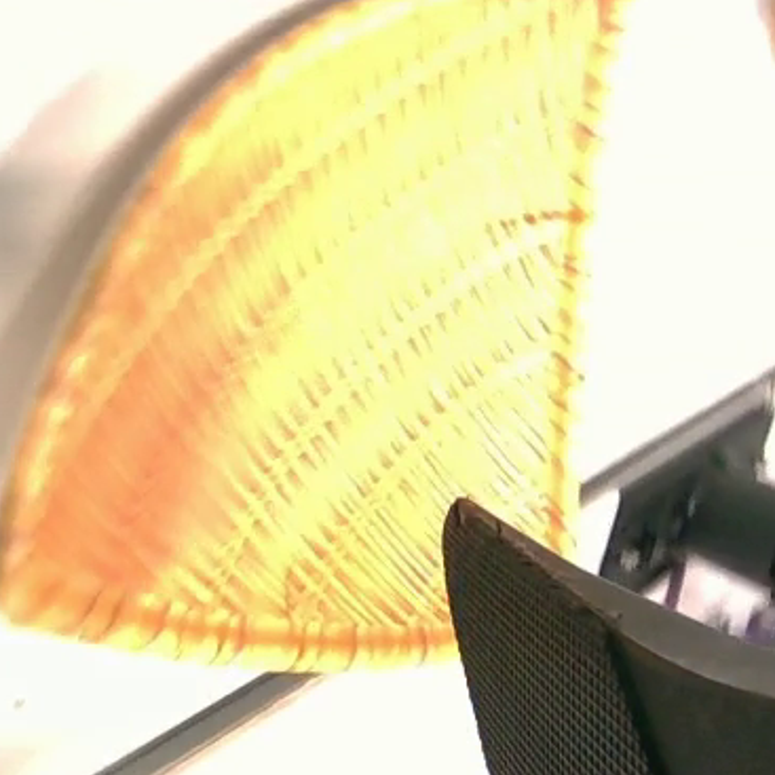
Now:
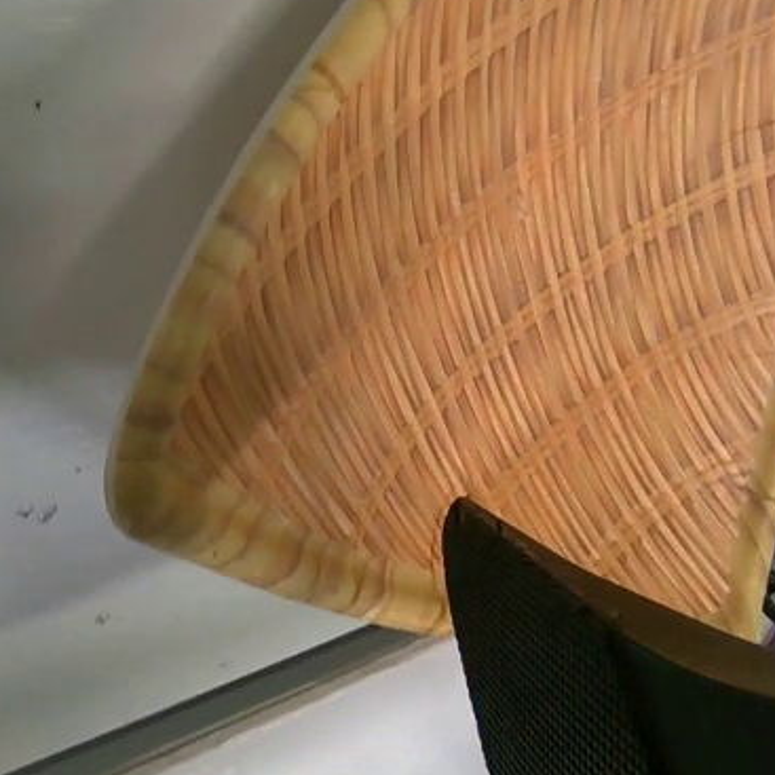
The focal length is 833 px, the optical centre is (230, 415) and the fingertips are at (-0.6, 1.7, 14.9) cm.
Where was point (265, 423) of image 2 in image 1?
[120, 521]
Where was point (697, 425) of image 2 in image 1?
[497, 463]
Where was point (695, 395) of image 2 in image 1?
[490, 440]
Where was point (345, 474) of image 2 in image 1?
[197, 551]
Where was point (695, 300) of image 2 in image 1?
[473, 365]
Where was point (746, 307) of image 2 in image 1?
[514, 365]
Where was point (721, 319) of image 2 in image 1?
[497, 377]
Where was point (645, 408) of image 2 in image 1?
[451, 456]
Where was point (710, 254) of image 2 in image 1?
[475, 328]
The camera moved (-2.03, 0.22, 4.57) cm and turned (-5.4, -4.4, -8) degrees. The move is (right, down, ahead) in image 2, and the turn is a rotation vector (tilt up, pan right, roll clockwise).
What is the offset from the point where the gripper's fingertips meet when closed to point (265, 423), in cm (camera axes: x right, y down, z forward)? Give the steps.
In image 1: (120, 521)
Lens distortion: small
Corrected for the turn = (120, 521) rotated by (5.4, 4.4, 8) degrees = (177, 430)
Shift in x = 177 - 265 = -88 px
Pixels from centre = 177 - 230 = -53 px
Depth = (focal length · move right - pixels from centre · move ahead) / shift = (833 · (-2.03) - (-53) · 4.57) / (-88) = (-1690.99 - (-242.21)) / (-88) = -1448.78 / (-88) = 16.5 cm
Right of the camera = (x - centre x) · depth / focal length = (265 - 230) · 16.5 / 833 = 0.7 cm
Down from the camera = (y - centre y) · depth / focal length = (423 - 415) · 16.5 / 833 = 0.2 cm
Offset = (right, down, depth) - fingertips = (0.7, 0.2, 16.5) - (-0.6, 1.7, 14.9) = (1.3, -1.5, 1.6) cm
Between the fingers? no
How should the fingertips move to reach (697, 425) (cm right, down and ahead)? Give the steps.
In image 1: (497, 463)
Lens distortion: small
Corrected for the turn = (497, 463) rotated by (5.4, 4.4, 8) degrees = (564, 427)
Shift in x = 564 - 697 = -133 px
Pixels from centre = 564 - 230 = 334 px
Depth = (focal length · move right - pixels from centre · move ahead) / shift = (833 · (-2.03) - 334 · 4.57) / (-133) = (-1690.99 - 1526.38) / (-133) = -3217.37 / (-133) = 24.2 cm
Right of the camera = (x - centre x) · depth / focal length = (697 - 230) · 24.2 / 833 = 13.6 cm
Down from the camera = (y - centre y) · depth / focal length = (425 - 415) · 24.2 / 833 = 0.3 cm
Offset = (right, down, depth) - fingertips = (13.6, 0.3, 24.2) - (-0.6, 1.7, 14.9) = (14.2, -1.4, 9.3) cm
Between the fingers? no
